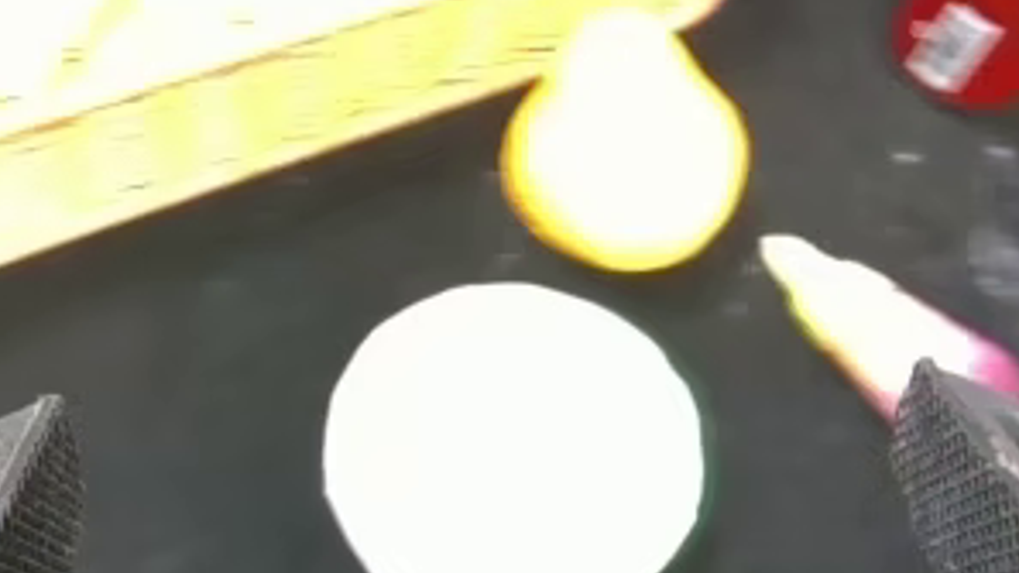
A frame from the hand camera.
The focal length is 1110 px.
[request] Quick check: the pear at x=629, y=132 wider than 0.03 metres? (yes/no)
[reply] yes
